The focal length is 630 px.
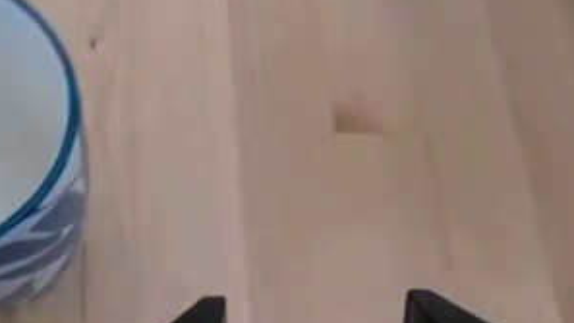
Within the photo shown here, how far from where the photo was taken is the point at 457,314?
93 mm

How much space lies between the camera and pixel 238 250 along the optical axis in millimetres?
268

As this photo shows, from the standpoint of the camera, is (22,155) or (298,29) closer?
(22,155)

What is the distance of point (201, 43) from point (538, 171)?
17.6cm

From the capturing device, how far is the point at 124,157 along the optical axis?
275 mm

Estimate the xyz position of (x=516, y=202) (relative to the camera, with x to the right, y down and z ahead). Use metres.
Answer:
(0.110, 0.020, 0.307)

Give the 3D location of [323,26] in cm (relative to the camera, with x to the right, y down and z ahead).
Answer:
(1.8, -6.8, 32.6)

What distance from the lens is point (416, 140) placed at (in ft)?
1.015

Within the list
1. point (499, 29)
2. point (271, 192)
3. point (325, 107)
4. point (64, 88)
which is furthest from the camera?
point (499, 29)

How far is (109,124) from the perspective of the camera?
0.280 meters

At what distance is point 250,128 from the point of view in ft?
0.963

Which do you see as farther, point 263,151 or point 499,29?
point 499,29

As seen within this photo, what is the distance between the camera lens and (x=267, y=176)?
28.5cm

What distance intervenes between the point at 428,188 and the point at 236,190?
9.1 centimetres

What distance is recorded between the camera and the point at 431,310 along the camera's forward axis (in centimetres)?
9.4

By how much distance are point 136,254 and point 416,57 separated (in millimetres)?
174

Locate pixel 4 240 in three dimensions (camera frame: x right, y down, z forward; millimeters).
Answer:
(-71, 20, 152)

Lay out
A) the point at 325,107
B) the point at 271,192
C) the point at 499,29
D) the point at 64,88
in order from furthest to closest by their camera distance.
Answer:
the point at 499,29 > the point at 325,107 > the point at 271,192 > the point at 64,88

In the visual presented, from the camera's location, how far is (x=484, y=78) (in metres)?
0.333

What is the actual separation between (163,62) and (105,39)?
0.029m

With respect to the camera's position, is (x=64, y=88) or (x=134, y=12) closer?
(x=64, y=88)

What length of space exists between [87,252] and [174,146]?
61 mm

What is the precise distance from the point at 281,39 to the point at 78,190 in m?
0.164
